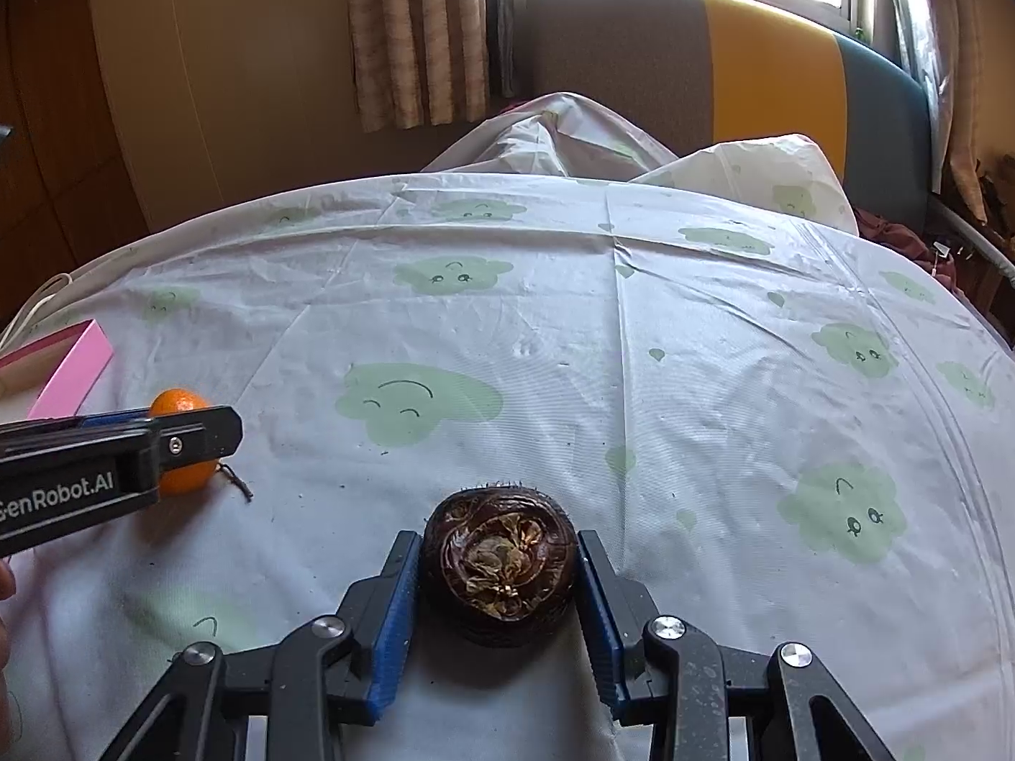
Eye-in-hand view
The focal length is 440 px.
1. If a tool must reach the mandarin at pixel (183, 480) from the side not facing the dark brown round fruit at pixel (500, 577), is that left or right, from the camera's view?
Left
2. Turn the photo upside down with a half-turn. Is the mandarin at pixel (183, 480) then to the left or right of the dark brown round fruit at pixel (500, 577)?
Right
